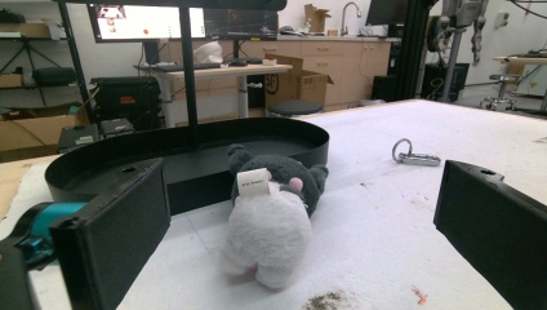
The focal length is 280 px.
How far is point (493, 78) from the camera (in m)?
3.756
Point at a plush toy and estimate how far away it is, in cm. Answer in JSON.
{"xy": [265, 248], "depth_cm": 14.7}
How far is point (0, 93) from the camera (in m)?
2.221
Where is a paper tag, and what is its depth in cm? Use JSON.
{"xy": [253, 178], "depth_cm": 16.0}
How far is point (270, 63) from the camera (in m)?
1.805
